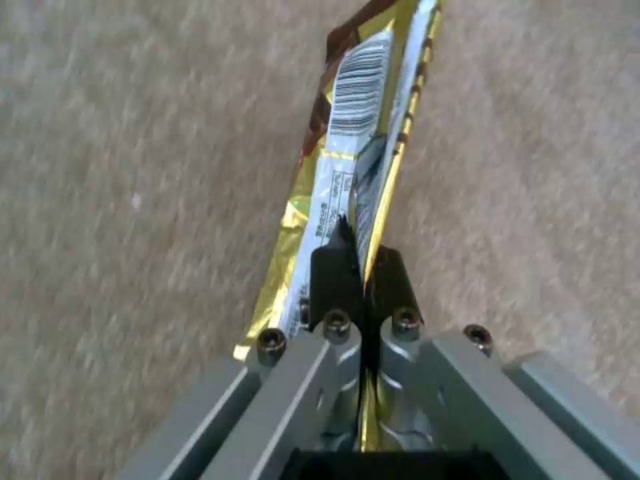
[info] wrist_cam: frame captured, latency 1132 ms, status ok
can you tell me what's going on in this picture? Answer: a grey gripper with black fingertips is holding a gold and brown wrapper over a beige carpet.
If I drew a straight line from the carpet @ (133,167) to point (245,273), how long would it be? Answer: 5.0 centimetres
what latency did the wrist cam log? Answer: the logged latency was 1132 ms.
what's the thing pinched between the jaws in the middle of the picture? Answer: it's a shiny gold and brown wrapper.
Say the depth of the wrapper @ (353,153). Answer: 12.7 centimetres
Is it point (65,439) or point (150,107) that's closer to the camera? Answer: Point (65,439)
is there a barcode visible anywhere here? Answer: yes, there's a barcode with dark stripes on a pale panel.
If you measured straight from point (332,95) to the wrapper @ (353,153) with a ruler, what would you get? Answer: 2.2 centimetres
